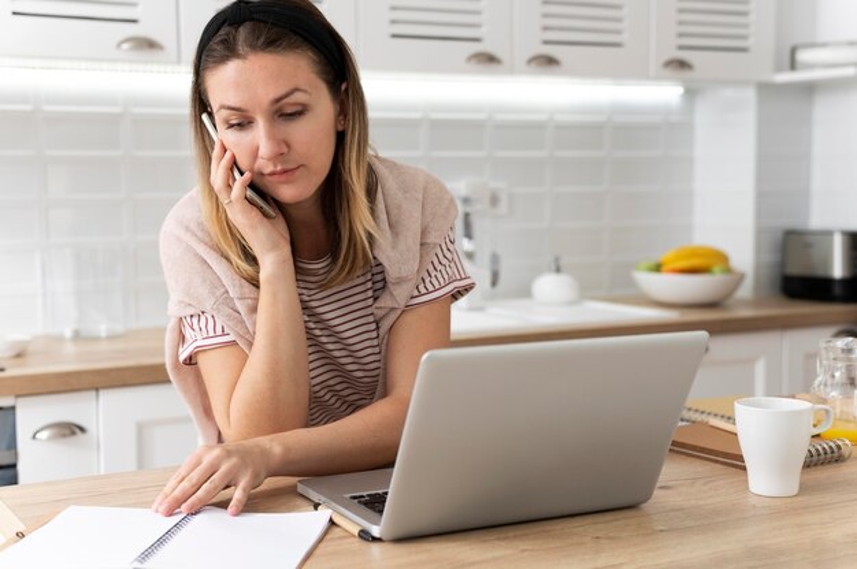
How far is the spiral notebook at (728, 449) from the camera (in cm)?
153.4
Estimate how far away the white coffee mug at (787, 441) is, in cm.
133.1
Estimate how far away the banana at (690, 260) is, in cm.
332.0
